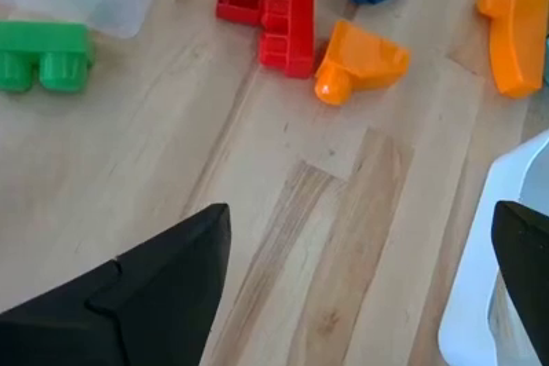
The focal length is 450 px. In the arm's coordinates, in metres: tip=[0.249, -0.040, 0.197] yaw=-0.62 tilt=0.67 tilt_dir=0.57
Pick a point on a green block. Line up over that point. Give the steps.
Green block: at (29, 52)
Going straight down, the gripper lands at: (255, 247)
Offset right in the picture ≈ -0.148 m
Offset up in the picture ≈ 0.114 m
Picture right, in the arm's axes = (cos(yaw), sin(yaw)) = (cos(-0.62), sin(-0.62)) = (0.814, -0.581)
Picture up, in the arm's axes = (-sin(yaw), cos(yaw)) = (0.581, 0.814)
Move = offset right × picture right + offset up × picture up = -0.148 × (0.814, -0.581) + 0.114 × (0.581, 0.814) = (-0.054, 0.179) m
New position = tip + move = (0.249, -0.040) + (-0.054, 0.179) = (0.195, 0.139) m
Distance to move = √((-0.054)² + 0.179²) = 0.187 m
Lined up already (within 0.02 m)? 0.187 ≥ 0.02, so no
